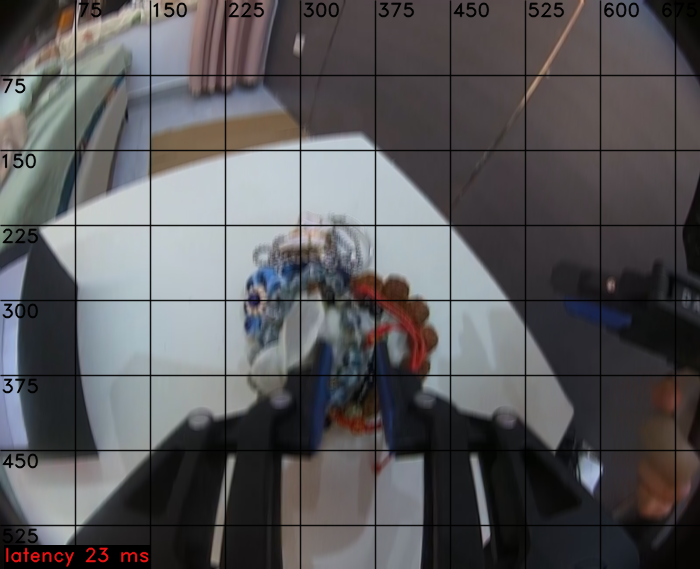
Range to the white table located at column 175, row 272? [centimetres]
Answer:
14.6 cm
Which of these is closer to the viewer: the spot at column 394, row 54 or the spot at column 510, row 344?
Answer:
the spot at column 510, row 344
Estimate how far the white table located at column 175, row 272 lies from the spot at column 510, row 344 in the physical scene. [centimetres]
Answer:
24.7 cm
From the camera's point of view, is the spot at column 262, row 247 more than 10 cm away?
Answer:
yes
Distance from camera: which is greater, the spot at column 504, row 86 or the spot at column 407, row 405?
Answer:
the spot at column 504, row 86
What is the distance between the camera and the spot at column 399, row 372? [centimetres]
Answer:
9.2 cm
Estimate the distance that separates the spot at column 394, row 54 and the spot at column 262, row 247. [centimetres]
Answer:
74.1 cm
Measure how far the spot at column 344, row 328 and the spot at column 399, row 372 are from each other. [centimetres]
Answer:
3.7 cm
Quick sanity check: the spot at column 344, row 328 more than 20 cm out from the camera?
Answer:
no
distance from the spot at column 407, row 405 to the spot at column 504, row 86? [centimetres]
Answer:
61.0 cm
